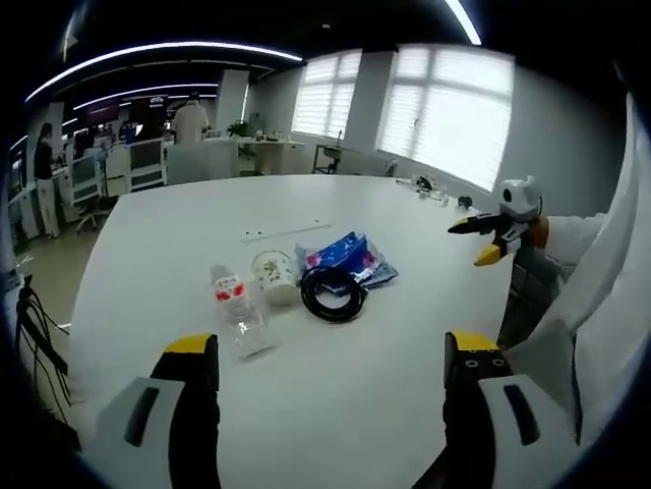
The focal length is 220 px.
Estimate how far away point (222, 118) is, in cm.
450.3
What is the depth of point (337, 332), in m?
0.324
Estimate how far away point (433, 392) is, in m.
0.234
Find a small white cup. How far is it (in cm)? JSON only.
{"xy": [272, 265], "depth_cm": 35.1}
